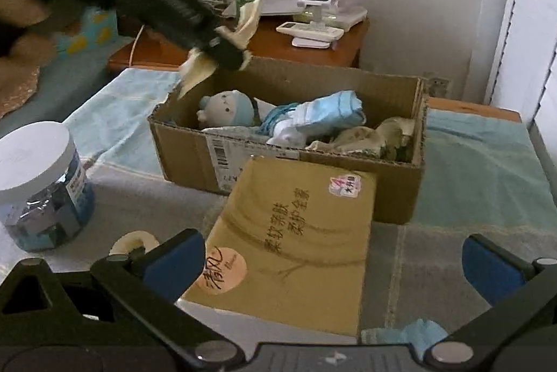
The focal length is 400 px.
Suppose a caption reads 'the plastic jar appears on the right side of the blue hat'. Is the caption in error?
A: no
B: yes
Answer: B
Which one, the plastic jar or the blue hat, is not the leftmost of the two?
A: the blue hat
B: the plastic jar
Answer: A
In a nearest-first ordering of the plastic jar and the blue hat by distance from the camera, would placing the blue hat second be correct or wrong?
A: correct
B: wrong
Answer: A
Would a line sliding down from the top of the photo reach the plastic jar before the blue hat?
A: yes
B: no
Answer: B
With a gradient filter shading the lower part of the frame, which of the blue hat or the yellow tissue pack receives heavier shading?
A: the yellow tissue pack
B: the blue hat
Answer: A
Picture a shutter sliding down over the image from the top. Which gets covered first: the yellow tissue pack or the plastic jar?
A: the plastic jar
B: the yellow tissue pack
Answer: A
